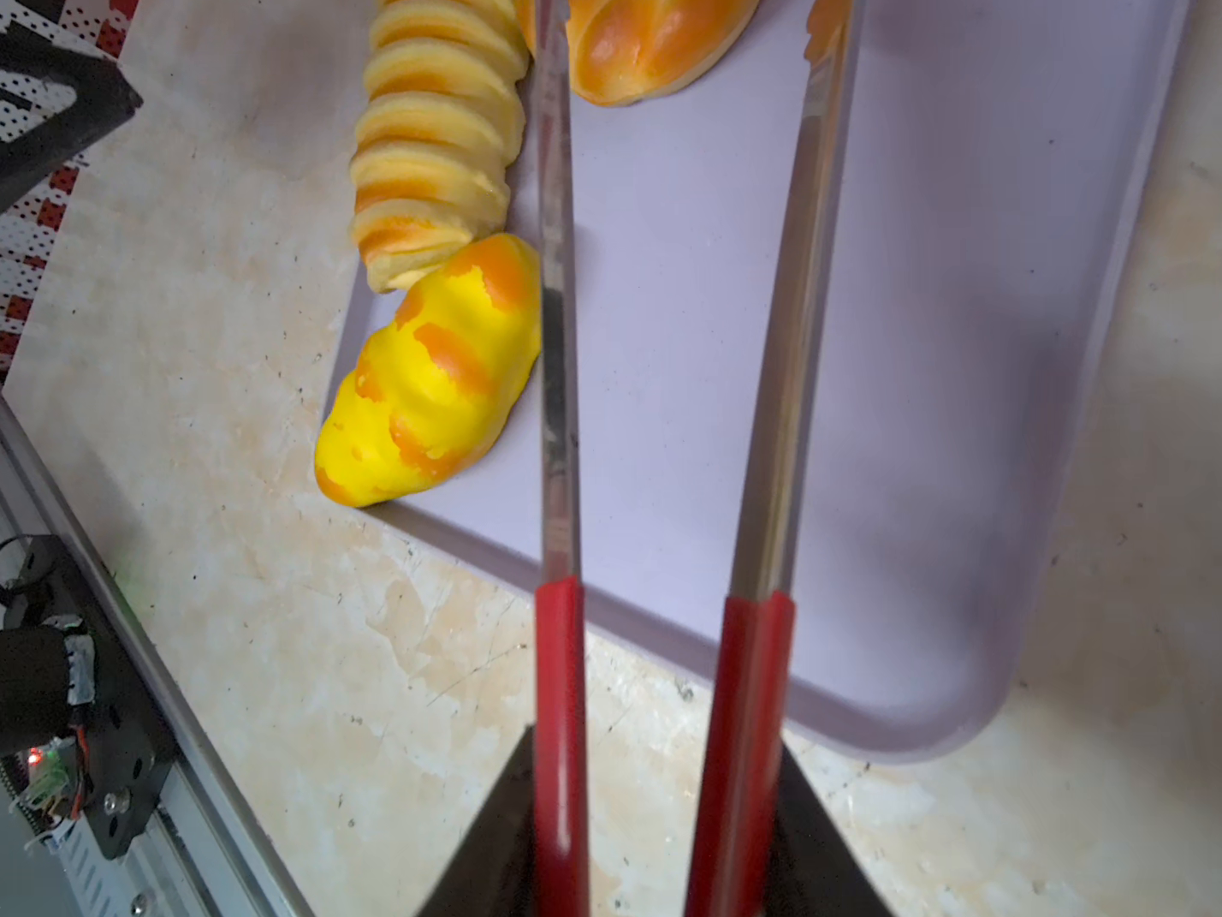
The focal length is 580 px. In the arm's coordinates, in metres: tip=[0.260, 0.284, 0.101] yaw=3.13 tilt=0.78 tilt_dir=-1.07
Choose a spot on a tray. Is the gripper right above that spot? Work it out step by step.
Tray: pixel (1022, 38)
Spot straight below the gripper: (771, 674)
Error right in the image ≈ 0.080 m
Error up in the image ≈ 0.162 m
Image right, in the arm's axes = (cos(yaw), sin(yaw)) = (cos(3.13), sin(3.13)) = (-1.000, 0.012)
Image up, in the arm's axes = (-sin(yaw), cos(yaw)) = (-0.012, -1.000)
Move = error right · image right + error up · image up = 0.080 · (-1.000, 0.012) + 0.162 · (-0.012, -1.000) = (-0.082, -0.161) m
New position = tip + move = (0.260, 0.284) + (-0.082, -0.161) = (0.178, 0.123) m
Length of the move = √((-0.082)² + (-0.161)²) = 0.181 m
Lined up (within 0.02 m)? 0.181 ≥ 0.02, so no
